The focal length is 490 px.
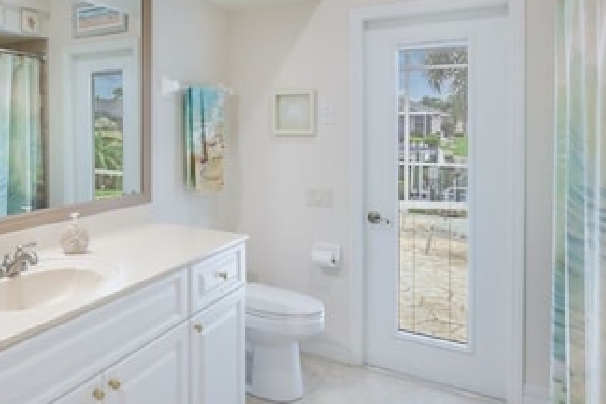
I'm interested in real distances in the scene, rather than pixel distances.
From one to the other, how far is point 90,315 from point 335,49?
2.06 meters

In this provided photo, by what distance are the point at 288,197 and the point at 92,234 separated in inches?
52.0

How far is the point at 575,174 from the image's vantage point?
2071 mm

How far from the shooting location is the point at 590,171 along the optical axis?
187cm

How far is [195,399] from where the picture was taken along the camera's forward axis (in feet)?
6.19

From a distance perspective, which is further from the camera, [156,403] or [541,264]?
[541,264]

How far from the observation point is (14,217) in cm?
165

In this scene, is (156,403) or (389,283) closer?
(156,403)

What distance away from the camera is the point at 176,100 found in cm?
250

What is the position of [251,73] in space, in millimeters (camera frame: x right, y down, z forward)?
(-333, -807, 3002)

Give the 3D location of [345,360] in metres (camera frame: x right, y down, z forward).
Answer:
(0.19, 0.87, 3.06)

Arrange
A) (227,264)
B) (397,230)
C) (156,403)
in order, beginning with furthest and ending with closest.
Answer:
(397,230)
(227,264)
(156,403)

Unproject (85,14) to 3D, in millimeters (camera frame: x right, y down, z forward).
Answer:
(-936, -811, 1882)

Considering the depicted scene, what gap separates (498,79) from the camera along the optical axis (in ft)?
8.71

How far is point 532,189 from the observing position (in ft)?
8.71

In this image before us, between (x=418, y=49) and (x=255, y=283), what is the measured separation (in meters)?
1.63

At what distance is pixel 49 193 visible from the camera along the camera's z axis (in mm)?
1827

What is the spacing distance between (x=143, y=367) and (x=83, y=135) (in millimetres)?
1017

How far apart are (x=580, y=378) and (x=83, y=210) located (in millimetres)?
2002

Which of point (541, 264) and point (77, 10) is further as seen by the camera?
point (541, 264)

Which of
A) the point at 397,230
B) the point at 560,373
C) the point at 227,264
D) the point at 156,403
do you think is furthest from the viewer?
the point at 397,230

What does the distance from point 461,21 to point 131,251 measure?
201cm

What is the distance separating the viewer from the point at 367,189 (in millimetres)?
2936
